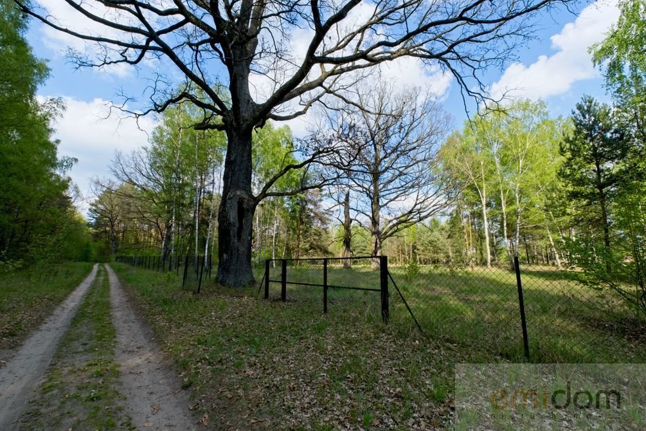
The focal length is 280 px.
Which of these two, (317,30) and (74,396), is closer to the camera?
(74,396)

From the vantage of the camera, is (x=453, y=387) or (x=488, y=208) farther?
(x=488, y=208)

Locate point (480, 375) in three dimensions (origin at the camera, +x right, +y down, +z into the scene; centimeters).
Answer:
(215, 218, 376)

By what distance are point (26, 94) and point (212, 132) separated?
30.2 ft

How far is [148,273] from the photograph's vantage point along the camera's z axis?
1852 cm

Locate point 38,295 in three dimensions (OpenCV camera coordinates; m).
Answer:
(-9.55, 2.68, 9.35)

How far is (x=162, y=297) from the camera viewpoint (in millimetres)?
9293

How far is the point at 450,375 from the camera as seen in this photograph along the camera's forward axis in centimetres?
374

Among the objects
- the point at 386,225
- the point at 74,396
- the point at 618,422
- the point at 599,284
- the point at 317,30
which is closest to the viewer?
the point at 618,422

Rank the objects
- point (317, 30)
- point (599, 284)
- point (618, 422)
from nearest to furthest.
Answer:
1. point (618, 422)
2. point (599, 284)
3. point (317, 30)

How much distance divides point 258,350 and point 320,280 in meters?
4.62

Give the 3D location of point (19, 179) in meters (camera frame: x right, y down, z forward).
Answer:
(-14.69, -1.76, 13.50)

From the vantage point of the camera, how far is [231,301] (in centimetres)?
788

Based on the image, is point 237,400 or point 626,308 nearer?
point 237,400

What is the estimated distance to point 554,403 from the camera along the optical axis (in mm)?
3088

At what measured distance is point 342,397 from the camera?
3.29 metres

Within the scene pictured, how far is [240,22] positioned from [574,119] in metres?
18.6

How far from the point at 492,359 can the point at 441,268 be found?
532 cm

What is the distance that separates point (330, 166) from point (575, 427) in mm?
8395

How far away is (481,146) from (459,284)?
61.3ft

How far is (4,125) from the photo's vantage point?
10.4m

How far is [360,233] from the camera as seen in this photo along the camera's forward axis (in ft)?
74.7

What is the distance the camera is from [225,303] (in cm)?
754
